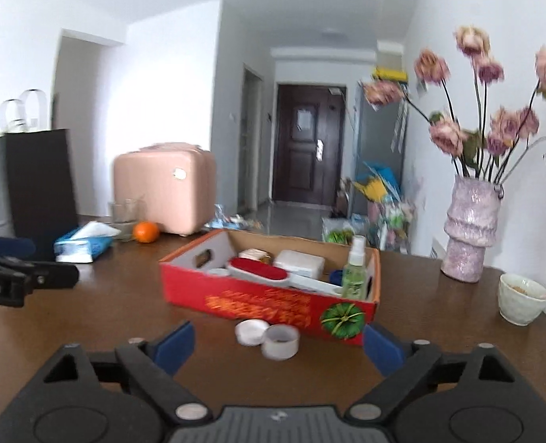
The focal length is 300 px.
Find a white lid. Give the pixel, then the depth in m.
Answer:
(251,332), 0.363 m

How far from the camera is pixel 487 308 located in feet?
1.477

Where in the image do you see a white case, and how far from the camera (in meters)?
(299, 263), 0.538 meters

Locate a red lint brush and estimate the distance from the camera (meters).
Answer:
(257,269), 0.525 meters

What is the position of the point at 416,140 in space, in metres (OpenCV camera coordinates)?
(1.217, -0.724, 2.259)

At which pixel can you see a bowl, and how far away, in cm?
(521, 298), 36.3 cm

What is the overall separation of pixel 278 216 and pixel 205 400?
396.6 cm

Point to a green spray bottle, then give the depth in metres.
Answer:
[354,270], 0.408 metres

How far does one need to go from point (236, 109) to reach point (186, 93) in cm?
76.6

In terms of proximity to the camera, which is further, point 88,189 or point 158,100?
point 88,189

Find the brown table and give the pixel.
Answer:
[80, 326]

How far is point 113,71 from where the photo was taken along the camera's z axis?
3005mm

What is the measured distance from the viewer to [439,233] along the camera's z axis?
4.680 ft

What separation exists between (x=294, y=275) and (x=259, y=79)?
412.8cm

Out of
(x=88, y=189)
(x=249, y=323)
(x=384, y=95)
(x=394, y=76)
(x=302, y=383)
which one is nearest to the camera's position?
(x=302, y=383)

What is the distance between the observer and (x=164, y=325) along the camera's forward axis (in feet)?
1.270

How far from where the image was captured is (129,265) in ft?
1.890

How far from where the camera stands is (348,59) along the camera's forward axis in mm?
4064

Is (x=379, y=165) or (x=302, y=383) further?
(x=379, y=165)

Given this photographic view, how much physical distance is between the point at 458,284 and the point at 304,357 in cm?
43.7

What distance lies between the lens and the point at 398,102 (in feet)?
8.980

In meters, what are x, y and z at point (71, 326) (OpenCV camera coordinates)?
(-0.308, 0.148, 0.351)

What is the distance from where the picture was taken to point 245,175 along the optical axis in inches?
166.92
